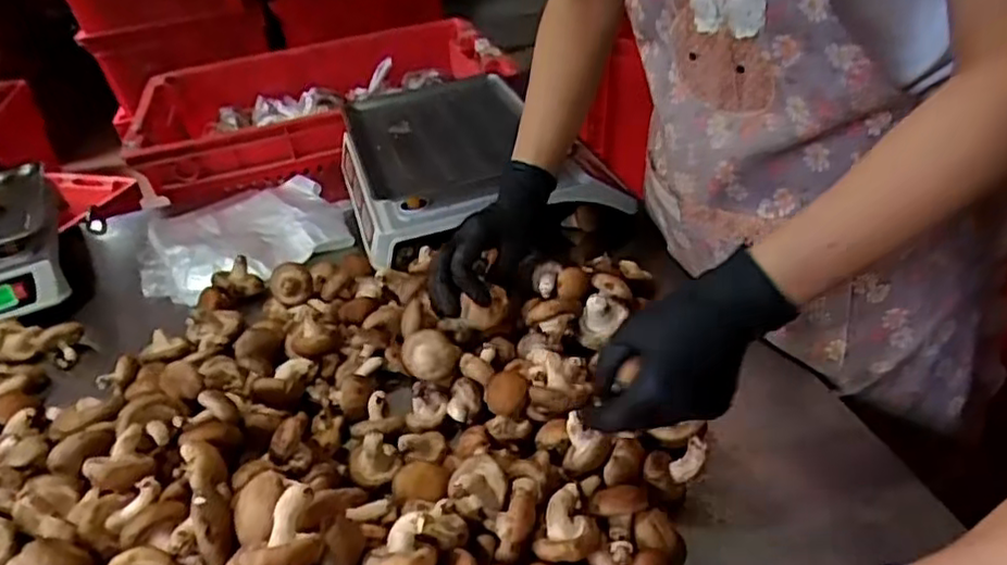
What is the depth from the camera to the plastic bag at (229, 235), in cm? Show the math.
Opposite edges: (140, 271), (344, 211)
True span across the line of sight ~ 28.8 cm
Span in the image = sqrt((344 - 140)**2 + (271 - 211)**2) = 213 px
Focal length ~ 710 px
Distance from the camera = focal length * true span / span in the image = 710 * 28.8 / 213 = 96.0 cm
